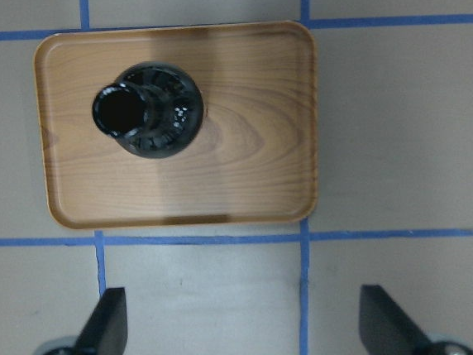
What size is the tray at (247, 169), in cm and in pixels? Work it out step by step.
Actual size: about 30.9 cm
Edge pixels: (41, 134), (315, 120)
Apparent size = sqrt((315 - 41)^2 + (134 - 120)^2) = 274 px
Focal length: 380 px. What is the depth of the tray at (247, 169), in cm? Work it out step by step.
Distance = focal length * actual size / apparent size = 380 * 30.9 / 274 = 42.9 cm
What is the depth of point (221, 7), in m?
0.417
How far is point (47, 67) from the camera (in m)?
0.426
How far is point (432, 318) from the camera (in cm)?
45.7
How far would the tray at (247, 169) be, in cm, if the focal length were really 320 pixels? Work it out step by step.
Distance = focal length * actual size / apparent size = 320 * 30.9 / 274 = 36.1 cm
